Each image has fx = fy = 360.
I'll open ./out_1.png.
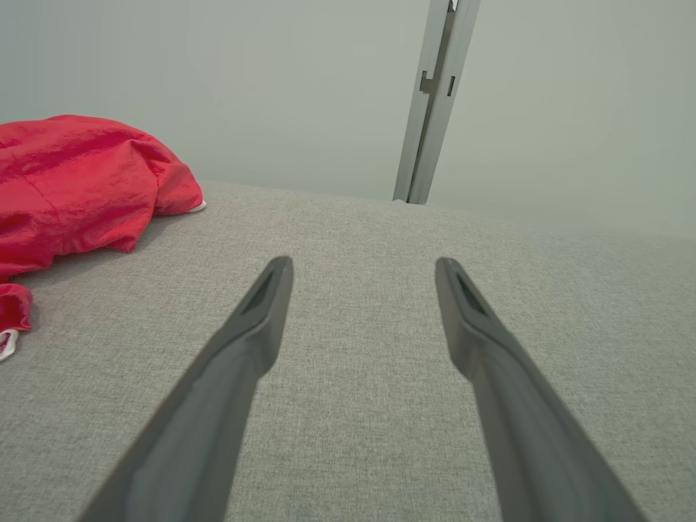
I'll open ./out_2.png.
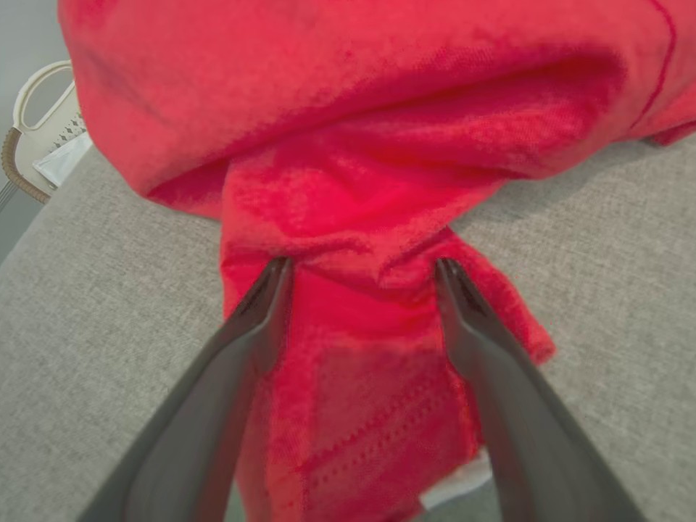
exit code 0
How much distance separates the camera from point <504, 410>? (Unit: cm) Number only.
6.5
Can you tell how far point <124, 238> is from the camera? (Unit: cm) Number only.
12.9
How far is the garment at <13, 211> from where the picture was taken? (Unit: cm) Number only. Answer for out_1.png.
22.8
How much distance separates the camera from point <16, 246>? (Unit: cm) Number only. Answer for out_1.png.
23.4
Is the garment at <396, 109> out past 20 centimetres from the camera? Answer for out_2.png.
no
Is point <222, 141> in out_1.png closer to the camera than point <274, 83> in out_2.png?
no
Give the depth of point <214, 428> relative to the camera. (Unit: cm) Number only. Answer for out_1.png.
6.3
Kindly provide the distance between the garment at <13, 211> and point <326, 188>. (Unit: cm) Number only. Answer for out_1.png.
56.2
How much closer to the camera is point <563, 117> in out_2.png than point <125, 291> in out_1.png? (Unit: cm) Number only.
18.8
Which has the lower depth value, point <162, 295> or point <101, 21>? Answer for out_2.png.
point <101, 21>
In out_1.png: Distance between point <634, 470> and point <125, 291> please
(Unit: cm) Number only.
34.7
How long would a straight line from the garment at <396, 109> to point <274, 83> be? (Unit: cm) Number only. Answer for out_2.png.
2.8
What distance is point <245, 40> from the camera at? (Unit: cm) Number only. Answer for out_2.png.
7.5
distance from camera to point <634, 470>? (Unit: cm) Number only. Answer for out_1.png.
19.2
